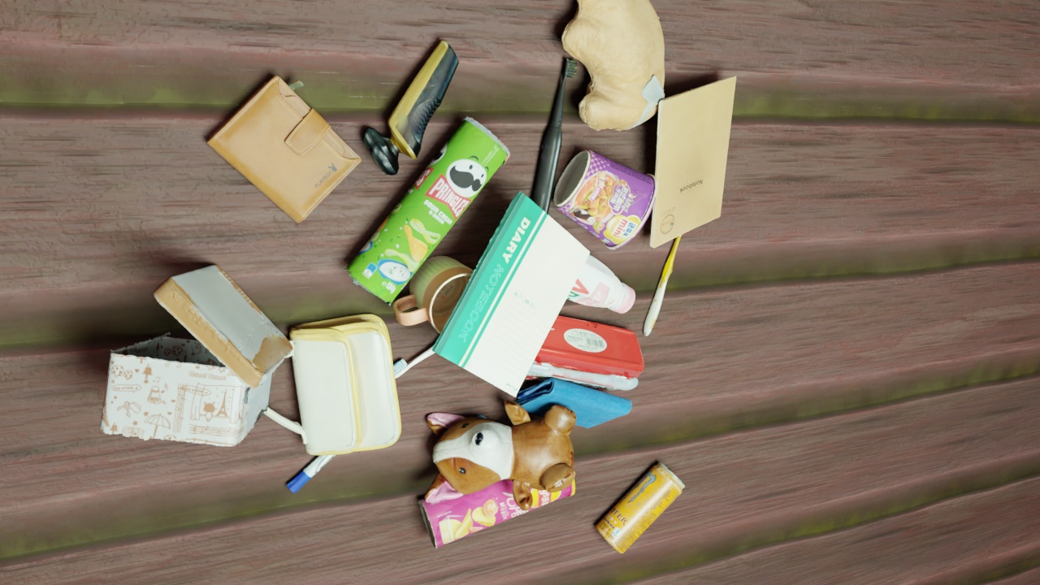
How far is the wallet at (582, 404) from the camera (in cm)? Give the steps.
Edges: (520, 390), (624, 415)
True span ≈ 14.9 cm
Apparent span = √((624 − 520)² + (415 − 390)²) = 107 px
Focal length ≈ 750 px
Distance = focal length × true span ÷ apparent span = 750 × 14.9 ÷ 107 = 104.4 cm
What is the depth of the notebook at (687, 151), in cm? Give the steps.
Edges: (734, 77), (651, 247)
True span ≈ 25.5 cm
Apparent span = √((734 − 651)² + (247 − 77)²) = 189 px
Distance = focal length × true span ÷ apparent span = 750 × 25.5 ÷ 189 = 101.2 cm
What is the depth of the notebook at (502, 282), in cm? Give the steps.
Edges: (554, 219), (471, 374)
True span ≈ 21.0 cm
Apparent span = √((554 − 471)² + (374 − 219)²) = 176 px
Distance = focal length × true span ÷ apparent span = 750 × 21.0 ÷ 176 = 89.5 cm
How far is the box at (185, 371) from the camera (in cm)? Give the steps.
Edges: (110, 352), (292, 352)
True span ≈ 18.7 cm
Apparent span = 292 − 110 = 182 px
Distance = focal length × true span ÷ apparent span = 750 × 18.7 ÷ 182 = 77.1 cm
